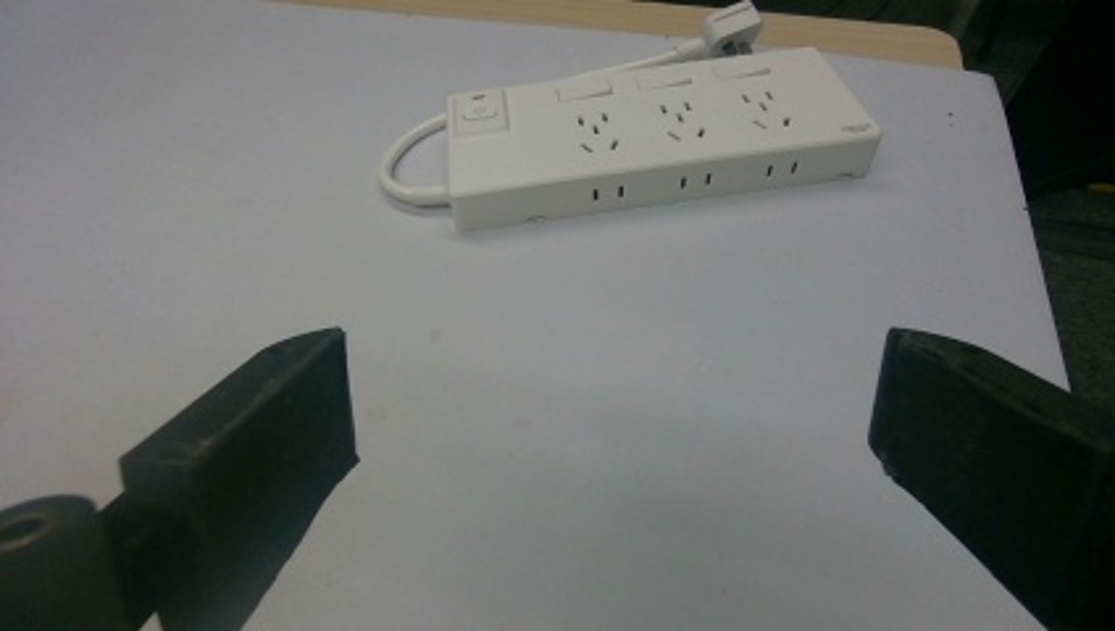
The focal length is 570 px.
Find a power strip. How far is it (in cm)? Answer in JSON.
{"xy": [656, 140], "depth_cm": 28.1}
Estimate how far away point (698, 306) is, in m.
0.249
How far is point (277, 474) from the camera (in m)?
0.072
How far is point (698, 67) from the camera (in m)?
0.316
